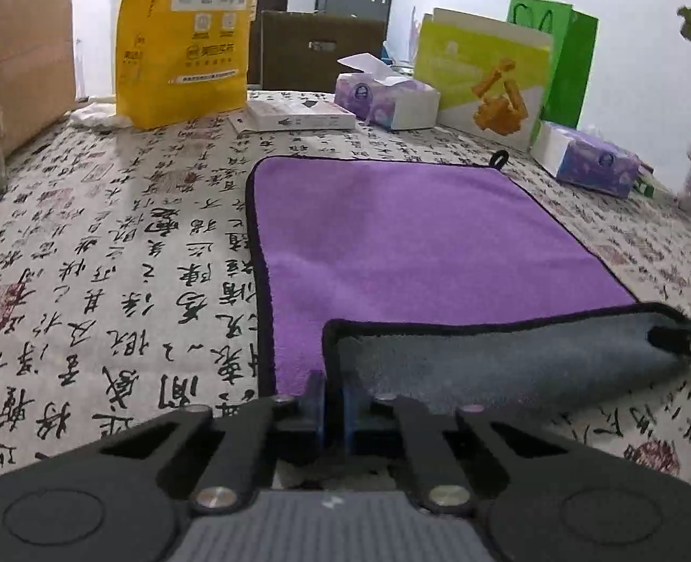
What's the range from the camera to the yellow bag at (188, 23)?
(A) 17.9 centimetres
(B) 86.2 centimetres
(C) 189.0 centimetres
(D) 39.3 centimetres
D
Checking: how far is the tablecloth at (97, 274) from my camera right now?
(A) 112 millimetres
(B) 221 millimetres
B
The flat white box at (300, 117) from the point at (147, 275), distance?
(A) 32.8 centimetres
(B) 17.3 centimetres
A
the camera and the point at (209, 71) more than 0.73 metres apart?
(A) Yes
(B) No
B
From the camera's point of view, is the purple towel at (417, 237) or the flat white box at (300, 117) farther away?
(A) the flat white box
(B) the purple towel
A
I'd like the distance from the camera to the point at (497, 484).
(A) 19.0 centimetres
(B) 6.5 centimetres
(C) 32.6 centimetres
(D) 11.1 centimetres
B
